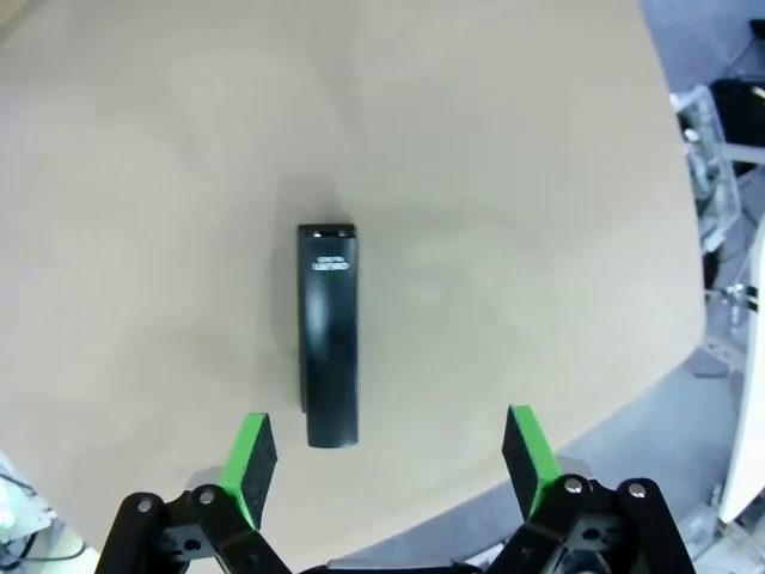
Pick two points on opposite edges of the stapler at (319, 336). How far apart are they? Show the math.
Real size ~ 2.9 cm
Edge pixels: (299, 336), (356, 336)
Size in pixels = 356 - 299 = 57 px
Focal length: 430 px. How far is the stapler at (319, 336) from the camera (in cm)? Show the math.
Distance = focal length * real size / size in pixels = 430 * 2.9 / 57 = 21.9 cm
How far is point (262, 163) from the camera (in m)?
0.220
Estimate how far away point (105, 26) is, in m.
0.175
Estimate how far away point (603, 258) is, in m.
0.280
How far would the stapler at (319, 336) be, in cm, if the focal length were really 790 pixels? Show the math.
Distance = focal length * real size / size in pixels = 790 * 2.9 / 57 = 40.2 cm
